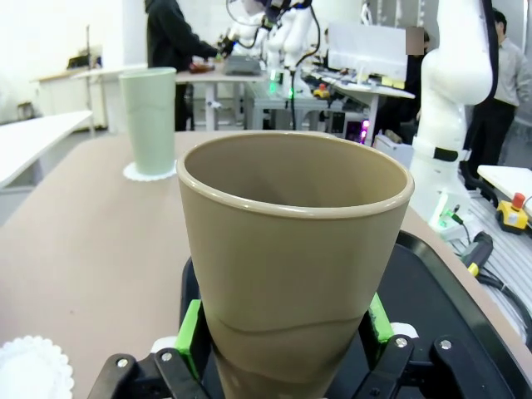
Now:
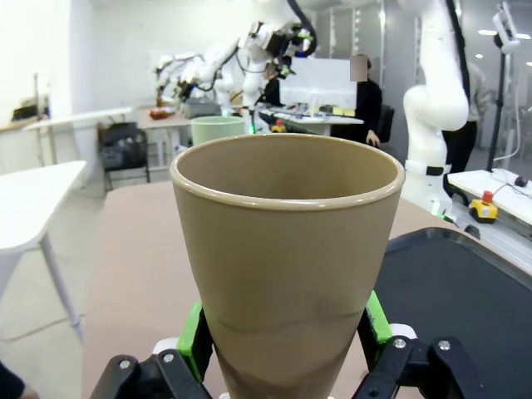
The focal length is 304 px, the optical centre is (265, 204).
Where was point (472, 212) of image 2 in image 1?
[498, 215]
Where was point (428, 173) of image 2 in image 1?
[437, 156]
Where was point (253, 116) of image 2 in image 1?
[293, 77]
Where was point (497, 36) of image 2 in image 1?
out of view
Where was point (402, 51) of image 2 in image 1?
hidden
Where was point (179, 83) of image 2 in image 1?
[222, 38]
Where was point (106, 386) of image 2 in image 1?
on the gripper
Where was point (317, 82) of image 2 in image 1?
[366, 49]
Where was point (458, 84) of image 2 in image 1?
[481, 47]
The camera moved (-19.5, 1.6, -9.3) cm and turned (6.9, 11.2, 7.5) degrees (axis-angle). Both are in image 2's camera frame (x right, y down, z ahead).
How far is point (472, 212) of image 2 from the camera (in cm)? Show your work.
Match in image 1: (498, 215)
Lens distortion: too large to triangulate
Estimated depth ≈ 86.0 cm
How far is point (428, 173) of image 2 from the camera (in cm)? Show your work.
Match in image 1: (437, 156)
Lens distortion: too large to triangulate
Estimated depth ≈ 70.3 cm
